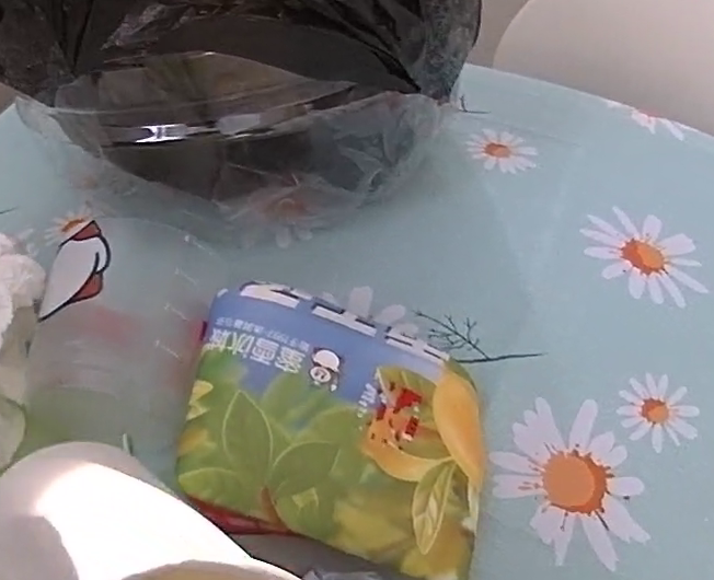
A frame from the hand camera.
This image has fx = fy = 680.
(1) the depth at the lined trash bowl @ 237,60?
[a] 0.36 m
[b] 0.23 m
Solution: b
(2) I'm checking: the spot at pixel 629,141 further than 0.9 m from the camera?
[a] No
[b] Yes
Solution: a
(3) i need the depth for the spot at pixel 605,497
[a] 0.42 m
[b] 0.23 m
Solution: b
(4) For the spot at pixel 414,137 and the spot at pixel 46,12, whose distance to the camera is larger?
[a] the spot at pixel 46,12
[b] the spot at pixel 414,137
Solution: b
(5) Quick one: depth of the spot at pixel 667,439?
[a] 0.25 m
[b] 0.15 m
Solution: a
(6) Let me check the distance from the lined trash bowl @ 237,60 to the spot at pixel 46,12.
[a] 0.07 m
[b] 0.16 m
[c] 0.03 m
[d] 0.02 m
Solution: a
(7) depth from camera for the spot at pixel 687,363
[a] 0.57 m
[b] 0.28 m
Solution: b
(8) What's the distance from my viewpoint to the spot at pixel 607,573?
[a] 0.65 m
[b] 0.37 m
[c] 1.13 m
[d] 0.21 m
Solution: d
